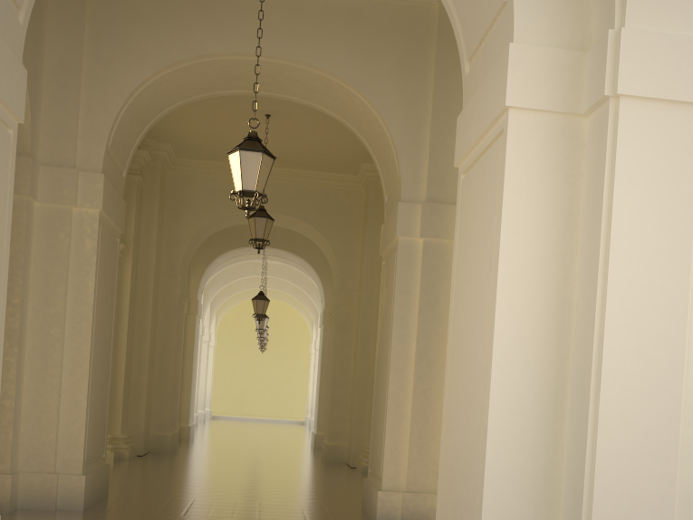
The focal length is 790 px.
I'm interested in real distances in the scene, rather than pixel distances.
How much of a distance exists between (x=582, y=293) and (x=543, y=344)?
1.38ft

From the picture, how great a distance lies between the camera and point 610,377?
4.96m

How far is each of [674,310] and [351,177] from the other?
13919 mm

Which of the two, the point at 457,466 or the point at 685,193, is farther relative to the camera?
the point at 457,466

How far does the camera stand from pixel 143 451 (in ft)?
54.5

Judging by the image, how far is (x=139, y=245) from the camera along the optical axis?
669 inches

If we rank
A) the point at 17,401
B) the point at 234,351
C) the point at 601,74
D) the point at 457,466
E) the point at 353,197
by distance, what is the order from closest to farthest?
the point at 601,74, the point at 457,466, the point at 17,401, the point at 353,197, the point at 234,351

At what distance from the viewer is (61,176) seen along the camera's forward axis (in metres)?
9.58

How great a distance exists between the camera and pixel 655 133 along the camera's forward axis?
17.2 feet

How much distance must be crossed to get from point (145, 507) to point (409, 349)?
12.6 feet

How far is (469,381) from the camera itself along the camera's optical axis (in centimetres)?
583

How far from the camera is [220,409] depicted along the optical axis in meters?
43.6

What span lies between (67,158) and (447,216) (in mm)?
4546

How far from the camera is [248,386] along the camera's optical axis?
44011mm

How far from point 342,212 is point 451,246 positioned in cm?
892

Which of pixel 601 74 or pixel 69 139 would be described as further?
pixel 69 139

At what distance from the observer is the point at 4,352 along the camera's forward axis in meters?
8.93

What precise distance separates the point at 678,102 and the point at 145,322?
13.4m

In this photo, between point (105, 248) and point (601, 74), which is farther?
point (105, 248)

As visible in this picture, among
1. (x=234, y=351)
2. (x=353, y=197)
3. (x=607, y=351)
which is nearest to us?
(x=607, y=351)

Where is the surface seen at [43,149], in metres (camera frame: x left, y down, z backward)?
(3.52, -1.26, -9.64)

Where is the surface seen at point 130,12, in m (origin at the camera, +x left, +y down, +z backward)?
(2.56, -2.89, -10.11)

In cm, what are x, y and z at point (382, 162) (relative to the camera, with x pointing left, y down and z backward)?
(-49, -129, -1112)
